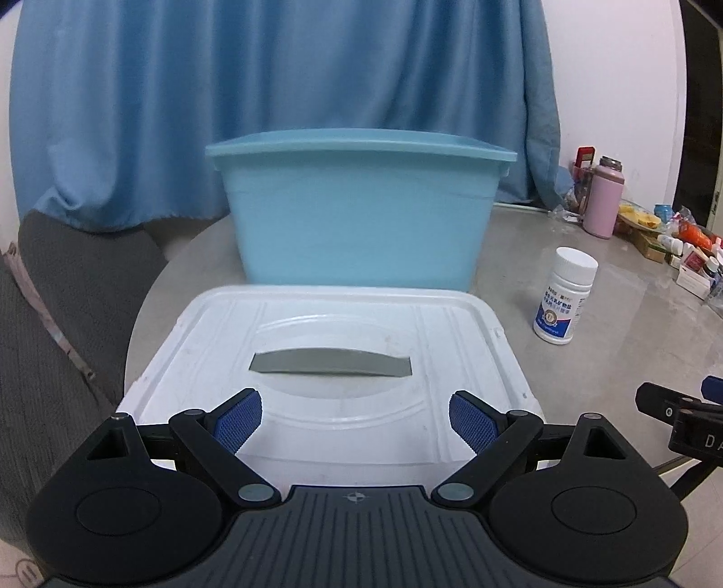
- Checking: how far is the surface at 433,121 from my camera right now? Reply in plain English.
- The estimated depth of the surface at 433,121 from the camera is 65.3 cm.
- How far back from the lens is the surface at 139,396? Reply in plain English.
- Measured from the camera, the surface at 139,396 is 21.3 cm away.
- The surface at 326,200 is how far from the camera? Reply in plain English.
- The surface at 326,200 sits 30.5 cm from the camera.
